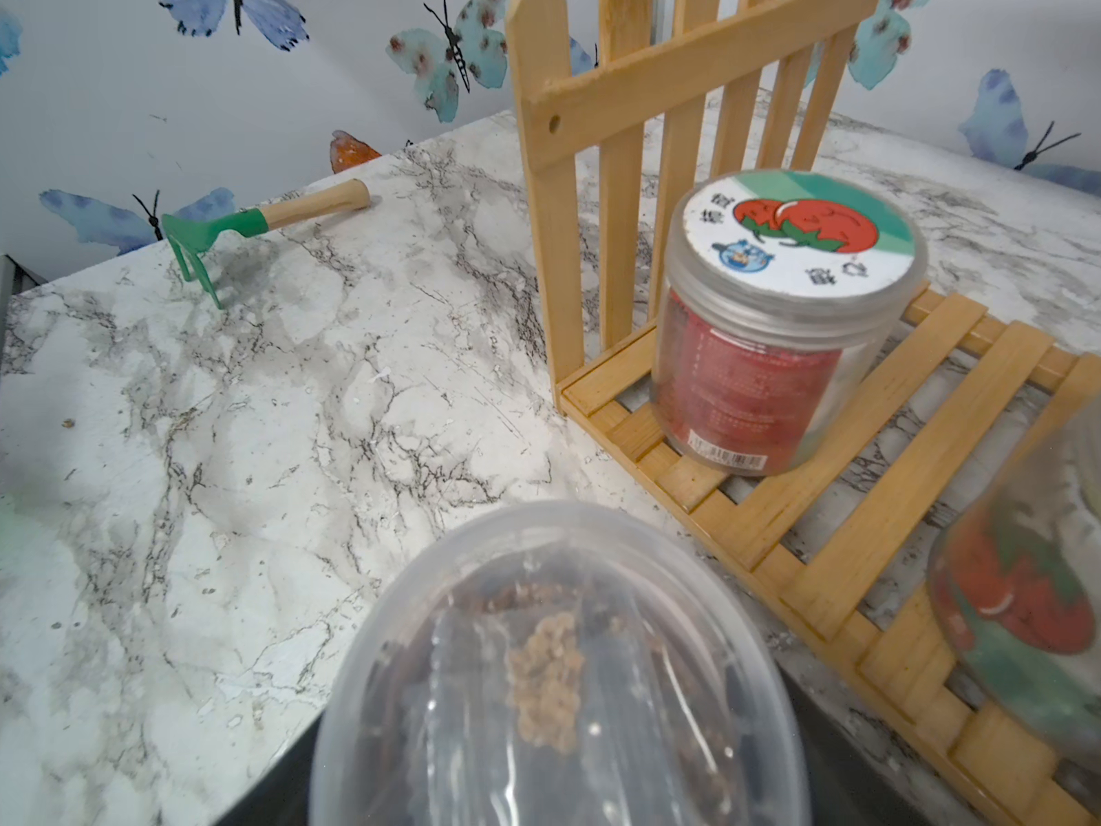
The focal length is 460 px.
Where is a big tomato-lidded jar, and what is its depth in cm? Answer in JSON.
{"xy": [797, 259], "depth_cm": 14.9}
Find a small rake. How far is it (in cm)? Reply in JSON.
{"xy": [192, 236], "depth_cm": 32.3}
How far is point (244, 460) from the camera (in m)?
0.253
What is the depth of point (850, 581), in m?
0.175
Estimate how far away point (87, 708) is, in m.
0.185
